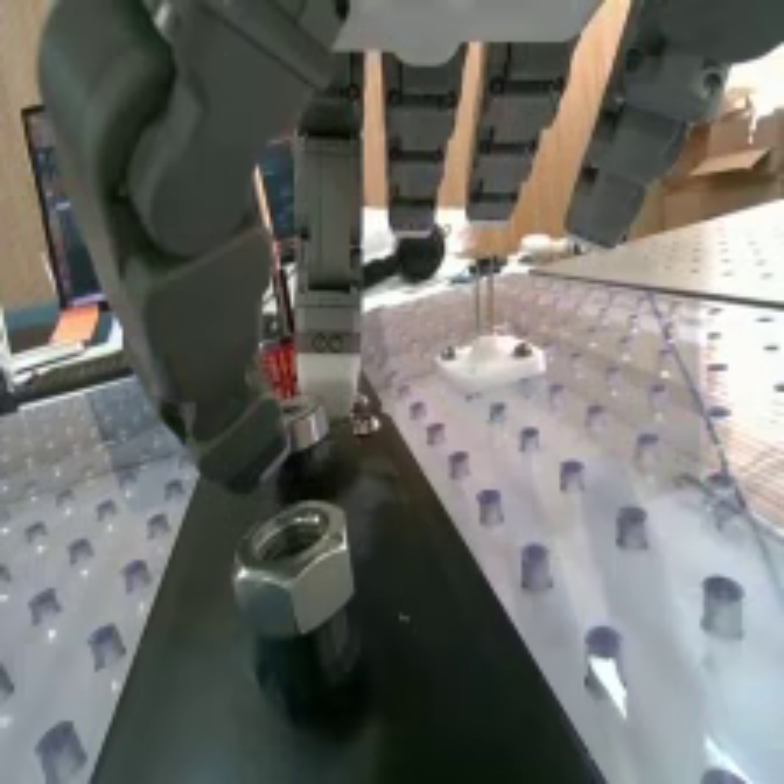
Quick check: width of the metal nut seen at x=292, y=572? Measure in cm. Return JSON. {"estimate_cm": 1.8}
